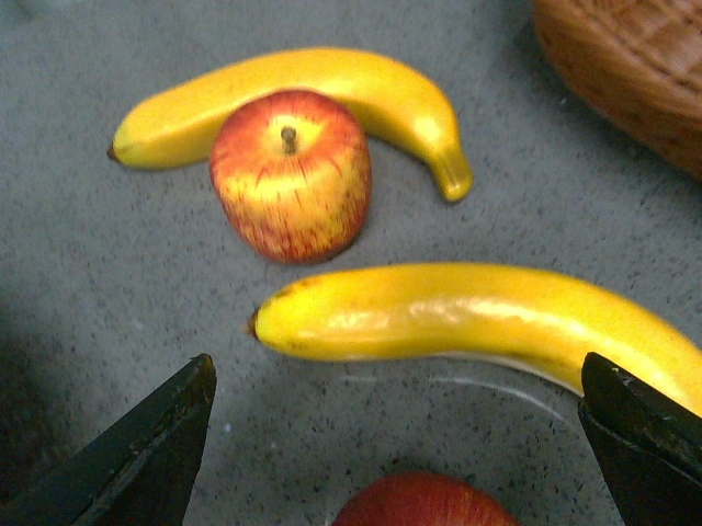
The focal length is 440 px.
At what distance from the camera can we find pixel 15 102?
292mm

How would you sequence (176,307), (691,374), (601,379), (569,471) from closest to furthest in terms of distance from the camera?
(601,379) < (691,374) < (569,471) < (176,307)

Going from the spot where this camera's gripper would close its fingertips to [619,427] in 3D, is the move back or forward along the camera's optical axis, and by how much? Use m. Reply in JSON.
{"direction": "back", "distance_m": 0.017}

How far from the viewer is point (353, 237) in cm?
19.8

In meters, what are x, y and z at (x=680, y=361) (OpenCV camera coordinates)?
(0.111, 0.031, 0.146)

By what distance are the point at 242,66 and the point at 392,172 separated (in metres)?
0.098

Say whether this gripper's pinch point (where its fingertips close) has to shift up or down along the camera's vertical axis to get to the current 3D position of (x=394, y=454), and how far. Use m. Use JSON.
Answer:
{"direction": "down", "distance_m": 0.052}

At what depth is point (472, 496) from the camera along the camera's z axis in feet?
0.386

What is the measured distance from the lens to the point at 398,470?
170mm

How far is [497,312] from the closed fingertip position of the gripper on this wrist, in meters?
0.071

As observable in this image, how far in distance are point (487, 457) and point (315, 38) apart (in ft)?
0.892

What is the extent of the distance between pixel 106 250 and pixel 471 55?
242 mm

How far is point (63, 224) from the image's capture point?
0.239m

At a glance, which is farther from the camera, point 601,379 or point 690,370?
point 690,370

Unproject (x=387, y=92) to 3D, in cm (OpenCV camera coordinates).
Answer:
(1.9, -8.9, 21.9)

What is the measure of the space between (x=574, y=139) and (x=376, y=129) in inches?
4.22

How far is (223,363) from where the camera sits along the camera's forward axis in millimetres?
196

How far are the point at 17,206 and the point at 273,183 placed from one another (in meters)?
0.183

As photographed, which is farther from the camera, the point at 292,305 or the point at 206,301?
the point at 206,301

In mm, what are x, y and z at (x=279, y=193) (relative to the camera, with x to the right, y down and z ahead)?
(-26, -28, 163)

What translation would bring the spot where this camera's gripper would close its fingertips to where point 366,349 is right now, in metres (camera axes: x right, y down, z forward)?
(-0.003, 0.008, 0.062)

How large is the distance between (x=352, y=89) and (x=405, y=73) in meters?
0.028

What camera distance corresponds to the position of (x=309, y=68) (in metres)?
0.226

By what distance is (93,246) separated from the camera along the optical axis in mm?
230

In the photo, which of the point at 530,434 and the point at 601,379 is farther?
the point at 530,434

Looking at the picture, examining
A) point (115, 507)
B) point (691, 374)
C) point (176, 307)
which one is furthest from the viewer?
point (176, 307)

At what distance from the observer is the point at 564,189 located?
8.71 inches
